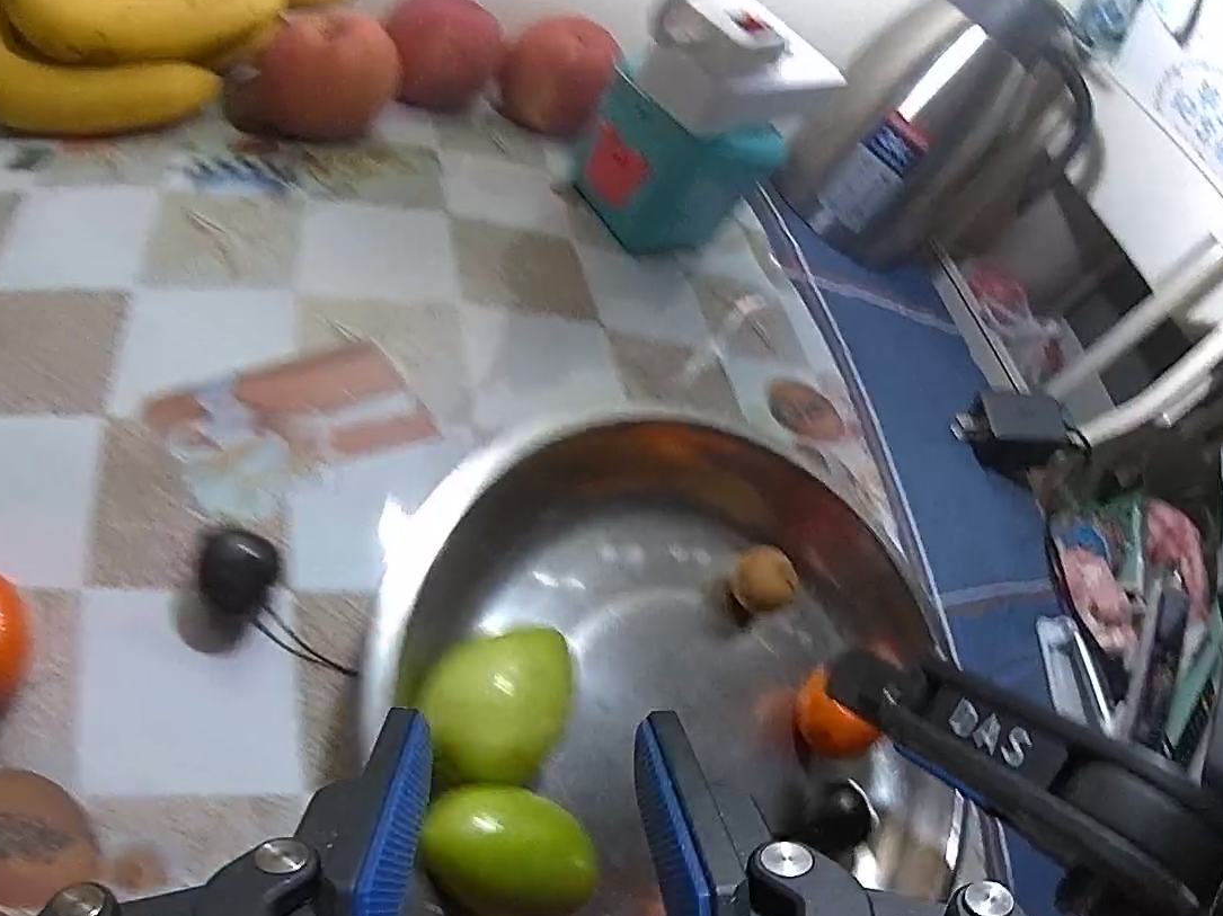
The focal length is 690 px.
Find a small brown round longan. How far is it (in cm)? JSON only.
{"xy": [761, 583], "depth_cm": 24.3}
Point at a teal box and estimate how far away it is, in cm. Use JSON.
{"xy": [661, 185], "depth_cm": 29.7}
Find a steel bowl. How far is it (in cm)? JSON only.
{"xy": [604, 531], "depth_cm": 24.8}
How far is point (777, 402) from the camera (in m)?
0.321
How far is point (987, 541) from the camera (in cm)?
35.3
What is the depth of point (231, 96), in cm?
29.1
